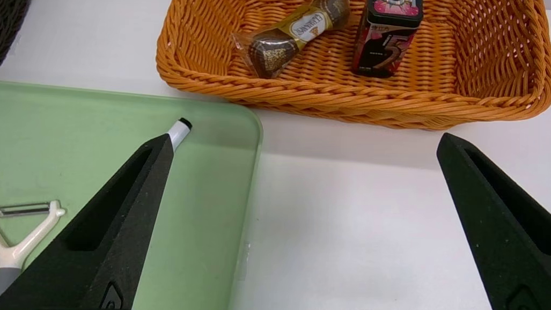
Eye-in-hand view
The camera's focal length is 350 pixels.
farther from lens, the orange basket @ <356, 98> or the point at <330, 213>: point at <330, 213>
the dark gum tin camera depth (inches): 11
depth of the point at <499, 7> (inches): 12
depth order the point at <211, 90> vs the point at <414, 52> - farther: point at <414, 52>
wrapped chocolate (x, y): <289, 34>
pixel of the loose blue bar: not in frame
